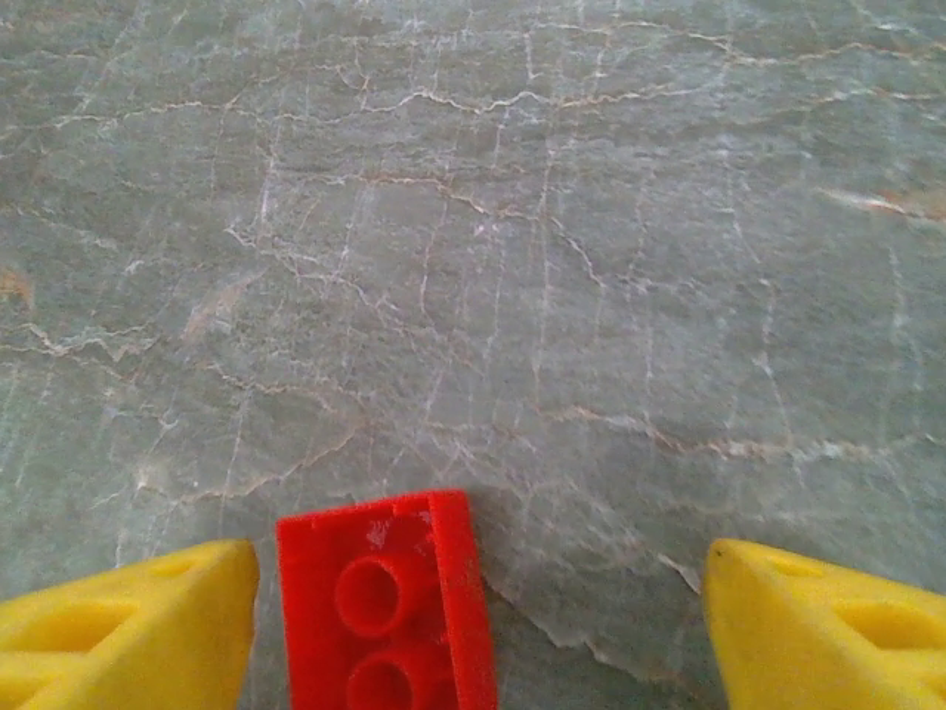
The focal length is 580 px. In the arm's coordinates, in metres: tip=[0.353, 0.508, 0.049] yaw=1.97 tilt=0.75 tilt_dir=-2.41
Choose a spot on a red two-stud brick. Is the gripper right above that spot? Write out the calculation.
Red two-stud brick: pixel (388, 599)
Where the gripper would land: (516, 553)
Gap right in the picture: about -0.019 m
Gap up in the picture: about -0.007 m
Picture right, in the arm's axes = (cos(yaw), sin(yaw)) = (cos(1.97), sin(1.97)) = (-0.389, 0.921)
Picture up, in the arm's axes = (-sin(yaw), cos(yaw)) = (-0.921, -0.389)
Move = gap right * picture right + gap up * picture up = -0.019 * (-0.389, 0.921) + (-0.007) * (-0.921, -0.389) = (0.014, -0.015) m
Target = tip + move = (0.353, 0.508) + (0.014, -0.015) = (0.367, 0.493) m
Distance to move = sqrt(0.014^2 + (-0.015)^2) = 0.021 m
Lined up (within 0.02 m)? 0.021 >= 0.02, so no
